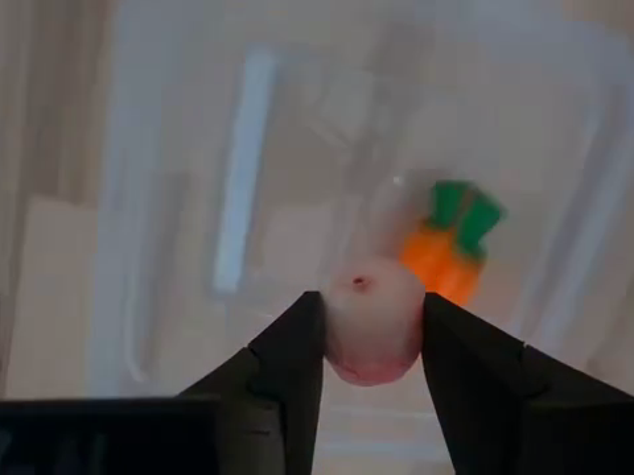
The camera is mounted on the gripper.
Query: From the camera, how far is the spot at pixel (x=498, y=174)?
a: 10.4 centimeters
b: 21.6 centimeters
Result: b
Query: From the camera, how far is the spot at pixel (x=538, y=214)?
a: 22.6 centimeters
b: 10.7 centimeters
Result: a
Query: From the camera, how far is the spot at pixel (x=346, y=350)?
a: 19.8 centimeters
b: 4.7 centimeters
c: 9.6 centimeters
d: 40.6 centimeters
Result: c
